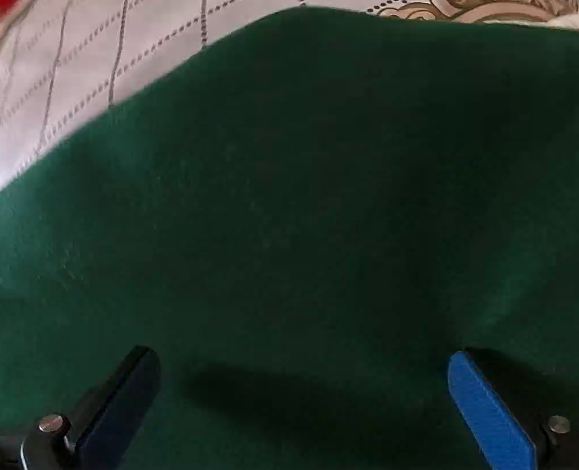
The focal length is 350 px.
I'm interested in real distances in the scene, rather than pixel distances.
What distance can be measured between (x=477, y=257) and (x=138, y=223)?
0.13 meters

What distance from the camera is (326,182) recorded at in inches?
4.64

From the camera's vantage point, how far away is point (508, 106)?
10.7 centimetres

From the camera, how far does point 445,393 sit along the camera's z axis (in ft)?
0.32

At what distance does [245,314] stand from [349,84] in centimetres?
9.1

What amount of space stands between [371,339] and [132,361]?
75 mm

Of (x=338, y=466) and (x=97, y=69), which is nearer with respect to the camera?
(x=338, y=466)

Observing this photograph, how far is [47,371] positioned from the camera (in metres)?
0.13

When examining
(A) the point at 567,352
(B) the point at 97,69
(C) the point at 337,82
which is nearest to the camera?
(A) the point at 567,352

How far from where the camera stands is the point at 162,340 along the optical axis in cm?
12.1

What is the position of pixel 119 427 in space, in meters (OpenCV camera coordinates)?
(-0.047, 0.052, 0.077)

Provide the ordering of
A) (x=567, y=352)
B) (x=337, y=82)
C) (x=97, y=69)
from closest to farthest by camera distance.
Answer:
1. (x=567, y=352)
2. (x=337, y=82)
3. (x=97, y=69)

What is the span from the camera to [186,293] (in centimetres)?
12.3

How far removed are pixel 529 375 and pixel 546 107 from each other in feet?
0.33

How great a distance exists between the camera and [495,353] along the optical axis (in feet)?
0.31

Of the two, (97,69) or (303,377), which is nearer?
(303,377)

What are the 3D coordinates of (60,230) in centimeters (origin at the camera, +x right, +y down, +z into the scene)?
(-10.8, -0.3, 14.0)

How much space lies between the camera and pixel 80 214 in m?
0.14

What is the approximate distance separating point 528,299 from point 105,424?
0.13 metres

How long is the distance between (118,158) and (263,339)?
99mm

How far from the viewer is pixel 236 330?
4.57 inches

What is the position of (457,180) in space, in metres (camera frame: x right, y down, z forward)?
(0.057, -0.019, 0.108)
